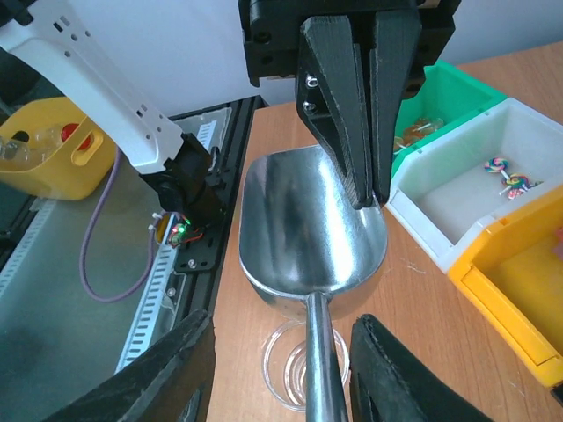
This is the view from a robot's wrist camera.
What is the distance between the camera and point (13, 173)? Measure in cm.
About 64.3 centimetres
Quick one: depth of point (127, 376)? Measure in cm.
About 6.1 centimetres
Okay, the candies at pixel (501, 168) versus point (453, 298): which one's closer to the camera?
Point (453, 298)
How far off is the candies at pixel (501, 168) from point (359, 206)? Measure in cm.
About 36.7 centimetres
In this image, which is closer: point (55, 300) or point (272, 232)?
Point (272, 232)
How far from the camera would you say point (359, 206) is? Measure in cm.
About 14.9 centimetres
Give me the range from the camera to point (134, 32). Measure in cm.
About 64.9 centimetres
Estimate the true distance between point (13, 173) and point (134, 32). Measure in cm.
About 35.2 centimetres
